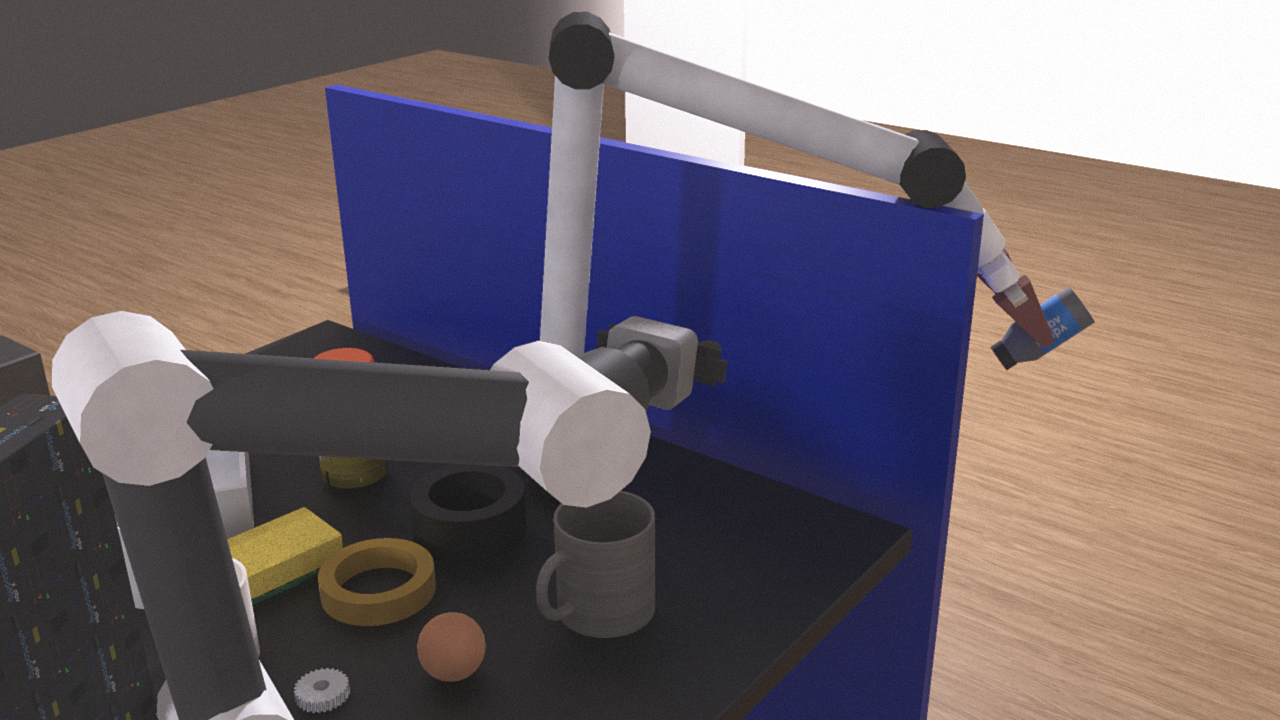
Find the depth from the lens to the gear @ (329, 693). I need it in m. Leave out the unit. 1.03
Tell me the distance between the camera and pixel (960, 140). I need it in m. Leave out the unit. 5.35
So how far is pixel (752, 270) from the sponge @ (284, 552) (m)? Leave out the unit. 0.55
